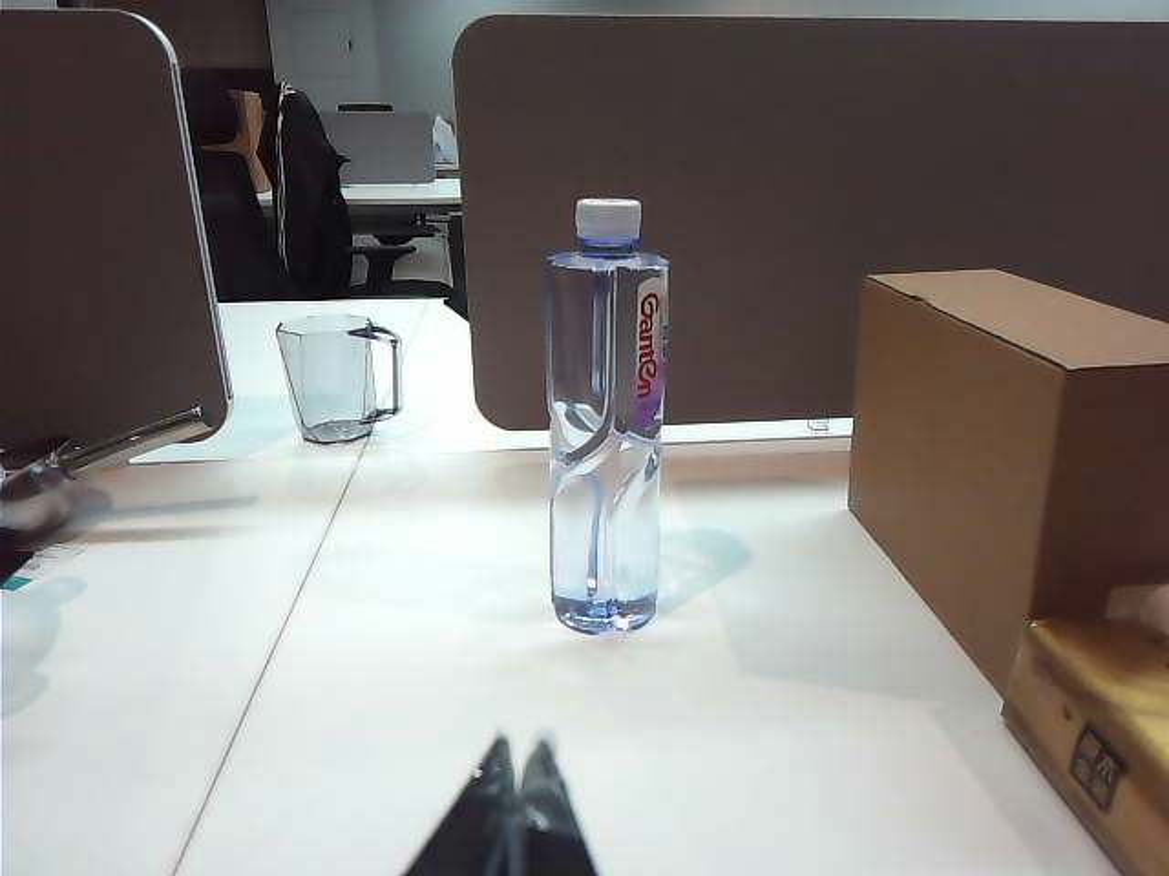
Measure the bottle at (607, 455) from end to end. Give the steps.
True size ≈ 23.4 cm
Edge pixels: (607, 199), (607, 632)
Apparent size = 632 - 199 = 433 px
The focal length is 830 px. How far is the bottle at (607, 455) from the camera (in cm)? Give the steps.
Distance from the camera = focal length * true size / apparent size = 830 * 23.4 / 433 = 44.9 cm
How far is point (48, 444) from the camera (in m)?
0.602
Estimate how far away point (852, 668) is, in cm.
43.7
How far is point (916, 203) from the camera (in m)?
0.683
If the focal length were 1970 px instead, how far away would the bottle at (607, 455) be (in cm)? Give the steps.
Distance from the camera = focal length * true size / apparent size = 1970 * 23.4 / 433 = 106.5 cm
